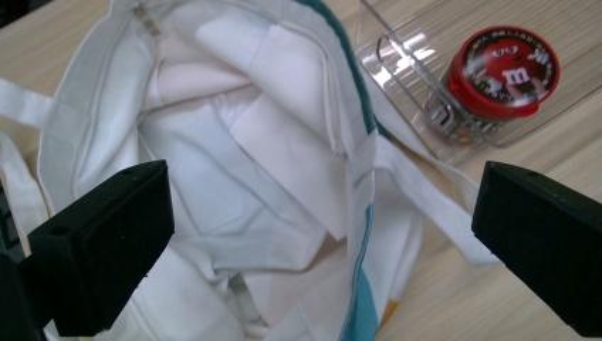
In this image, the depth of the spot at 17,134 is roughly 31.9 cm.
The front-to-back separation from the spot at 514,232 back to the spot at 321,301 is 12.1 cm.
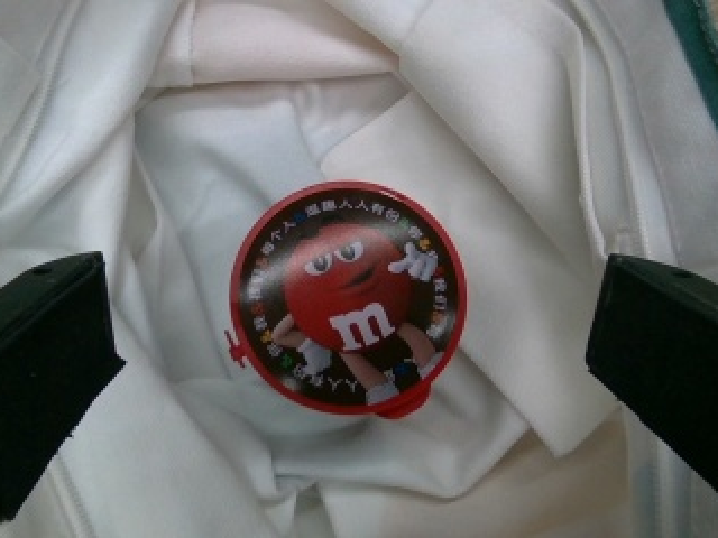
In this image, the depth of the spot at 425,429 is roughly 18.9 cm.
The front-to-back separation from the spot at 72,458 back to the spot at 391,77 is 8.4 cm.
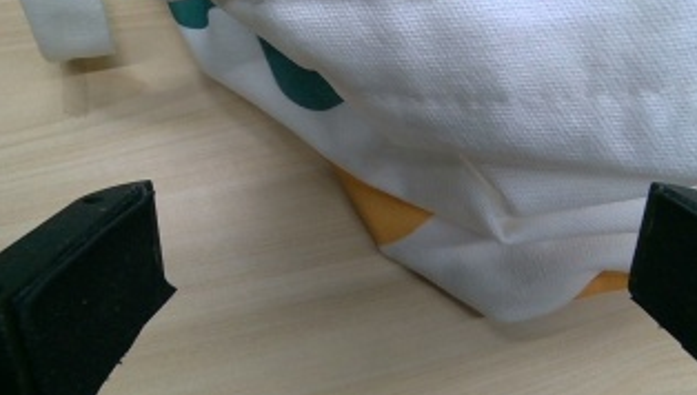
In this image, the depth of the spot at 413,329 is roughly 16.7 cm.
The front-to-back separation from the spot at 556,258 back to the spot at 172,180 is 3.6 cm.
